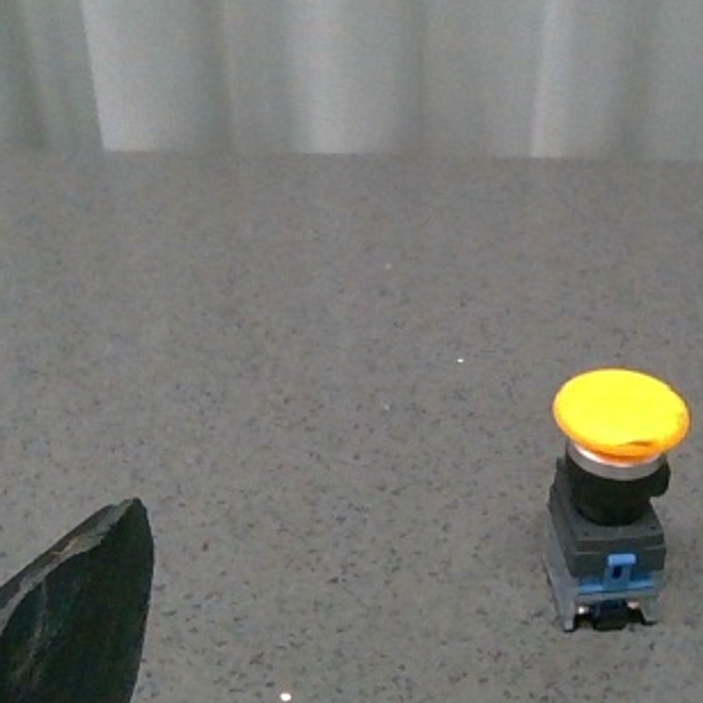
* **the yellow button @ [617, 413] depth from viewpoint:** 10 inches
